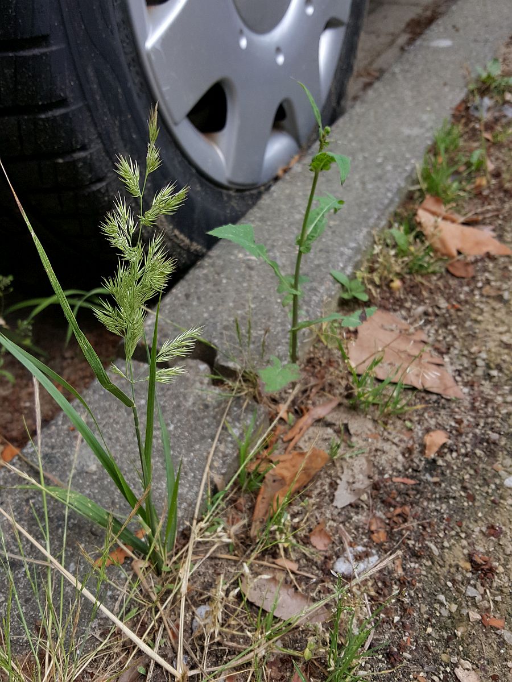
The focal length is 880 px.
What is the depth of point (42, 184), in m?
0.74
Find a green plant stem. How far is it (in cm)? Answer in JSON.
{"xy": [144, 470], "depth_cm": 59.7}
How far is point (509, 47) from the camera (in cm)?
126.3
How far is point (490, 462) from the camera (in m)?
0.73
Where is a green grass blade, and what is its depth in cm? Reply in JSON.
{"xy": [150, 427], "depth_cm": 58.1}
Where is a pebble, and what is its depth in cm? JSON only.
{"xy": [358, 564], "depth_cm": 66.5}
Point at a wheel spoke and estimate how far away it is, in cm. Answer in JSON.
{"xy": [246, 137], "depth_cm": 94.0}
